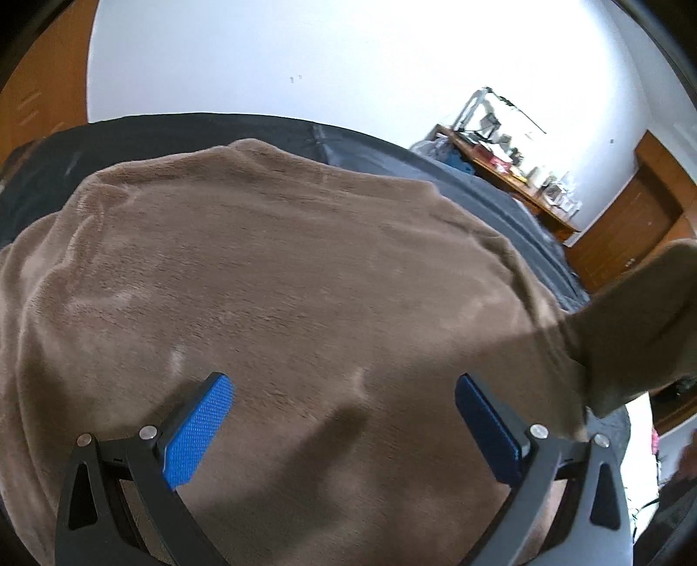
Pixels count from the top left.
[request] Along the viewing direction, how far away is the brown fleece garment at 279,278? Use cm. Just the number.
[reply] 16.7
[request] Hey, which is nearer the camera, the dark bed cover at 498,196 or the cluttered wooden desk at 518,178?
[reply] dark bed cover
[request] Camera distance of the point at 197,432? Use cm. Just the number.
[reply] 7.5
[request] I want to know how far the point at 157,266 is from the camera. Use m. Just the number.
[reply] 0.140
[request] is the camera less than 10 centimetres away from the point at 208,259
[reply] No
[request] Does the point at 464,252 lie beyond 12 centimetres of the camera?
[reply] Yes
